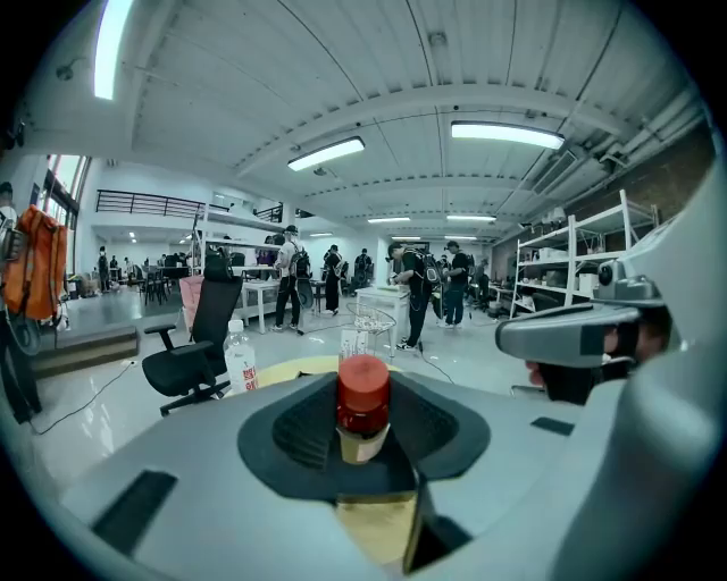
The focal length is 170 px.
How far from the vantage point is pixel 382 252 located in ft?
15.995

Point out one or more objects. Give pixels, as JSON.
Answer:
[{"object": "red cap", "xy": [361, 401]}, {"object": "clear water bottle", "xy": [241, 356]}]

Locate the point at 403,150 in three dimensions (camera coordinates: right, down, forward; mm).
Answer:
(624, -2140, 2154)

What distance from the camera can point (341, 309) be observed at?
4107mm

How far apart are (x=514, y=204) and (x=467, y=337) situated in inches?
141.04

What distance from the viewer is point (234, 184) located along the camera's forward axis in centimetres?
252.7

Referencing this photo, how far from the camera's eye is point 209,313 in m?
0.969

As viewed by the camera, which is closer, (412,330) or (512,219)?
(412,330)

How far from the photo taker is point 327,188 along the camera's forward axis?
11.955 feet

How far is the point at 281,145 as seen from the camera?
1.834 meters

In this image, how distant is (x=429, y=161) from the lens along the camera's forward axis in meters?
2.375

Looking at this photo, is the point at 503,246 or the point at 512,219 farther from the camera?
the point at 503,246

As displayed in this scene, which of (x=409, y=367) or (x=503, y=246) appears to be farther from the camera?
(x=503, y=246)

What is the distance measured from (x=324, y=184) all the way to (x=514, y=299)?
5.145 m

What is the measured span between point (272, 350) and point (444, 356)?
2243 millimetres

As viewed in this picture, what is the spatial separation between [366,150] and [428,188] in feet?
5.266

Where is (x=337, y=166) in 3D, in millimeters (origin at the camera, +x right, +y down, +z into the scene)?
(-449, -2238, 2679)

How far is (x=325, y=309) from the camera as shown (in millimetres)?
4057
